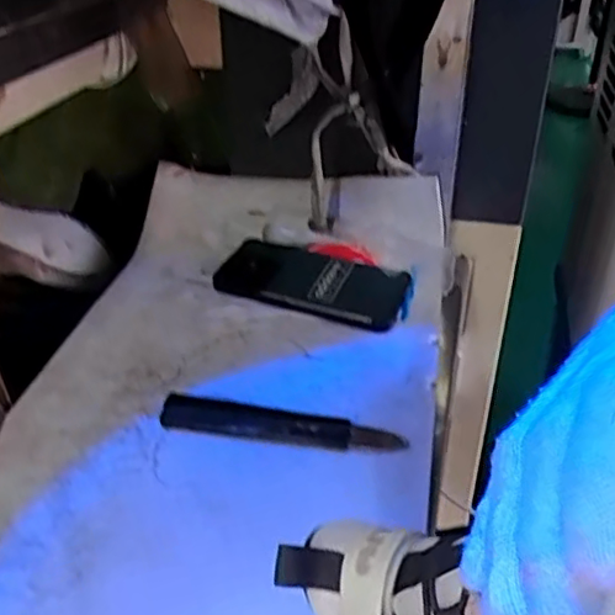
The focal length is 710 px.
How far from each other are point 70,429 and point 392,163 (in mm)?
348

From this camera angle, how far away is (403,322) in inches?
23.82

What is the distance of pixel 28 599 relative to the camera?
39.0 cm

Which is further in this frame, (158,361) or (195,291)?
(195,291)

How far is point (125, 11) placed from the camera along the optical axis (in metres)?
0.57

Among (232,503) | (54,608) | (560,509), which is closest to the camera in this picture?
(560,509)

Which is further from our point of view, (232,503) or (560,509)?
(232,503)

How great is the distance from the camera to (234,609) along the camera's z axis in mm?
391

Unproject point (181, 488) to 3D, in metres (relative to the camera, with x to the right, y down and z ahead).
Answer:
(-0.080, 0.116, 0.458)

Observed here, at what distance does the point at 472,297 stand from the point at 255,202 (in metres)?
0.24

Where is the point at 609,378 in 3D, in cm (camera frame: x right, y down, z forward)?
(8.8, 2.1, 20.6)

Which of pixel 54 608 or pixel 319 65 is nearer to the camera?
pixel 54 608

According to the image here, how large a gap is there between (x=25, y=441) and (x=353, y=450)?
22.1 cm

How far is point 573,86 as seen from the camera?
0.93m

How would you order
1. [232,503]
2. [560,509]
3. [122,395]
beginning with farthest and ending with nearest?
[122,395], [232,503], [560,509]

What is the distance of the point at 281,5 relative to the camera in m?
0.46

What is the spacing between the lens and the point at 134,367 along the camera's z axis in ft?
1.82

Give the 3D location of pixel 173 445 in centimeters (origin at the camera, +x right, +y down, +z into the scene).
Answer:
(-9.2, 9.4, 48.8)

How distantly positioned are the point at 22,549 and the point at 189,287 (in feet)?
0.90

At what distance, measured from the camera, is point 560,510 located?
198 millimetres

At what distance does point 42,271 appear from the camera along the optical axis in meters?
0.69

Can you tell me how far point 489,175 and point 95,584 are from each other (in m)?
0.65

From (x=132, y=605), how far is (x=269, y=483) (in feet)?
0.36
